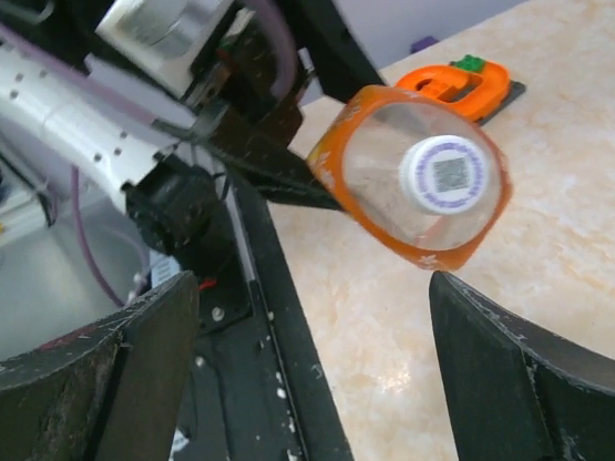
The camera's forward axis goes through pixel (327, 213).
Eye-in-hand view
<question>Give the bottle's location relative to the fingertip point as (x, y, z) in cm; axes follow the camera with x right, y forward, z up.</question>
<answer>(3.3, 2.8, 4.0)</answer>
